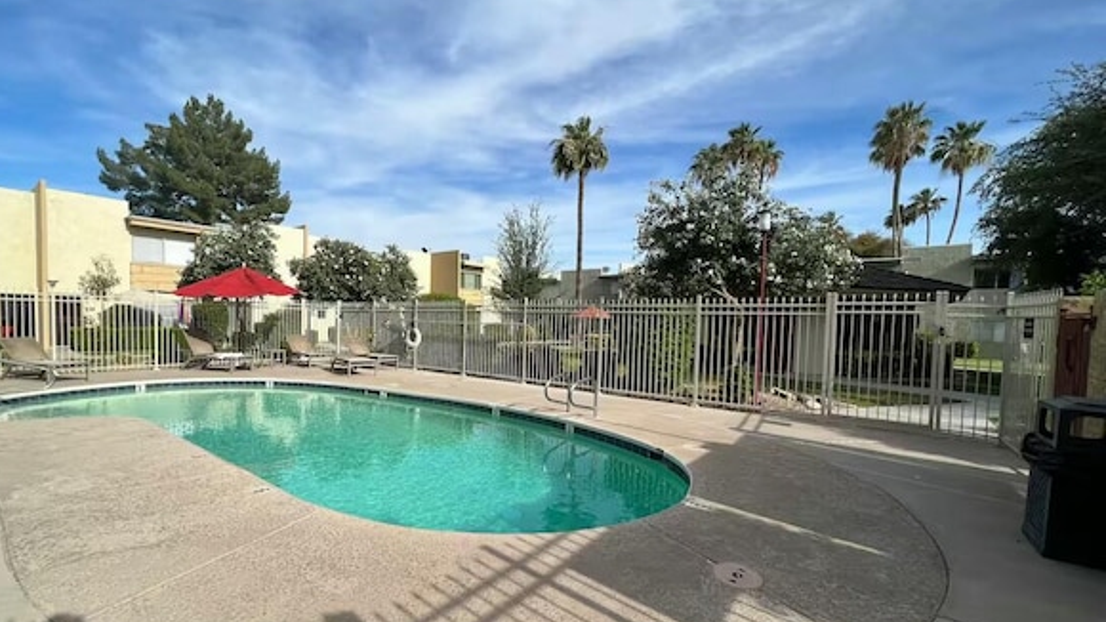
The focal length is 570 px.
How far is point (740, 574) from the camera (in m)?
3.50
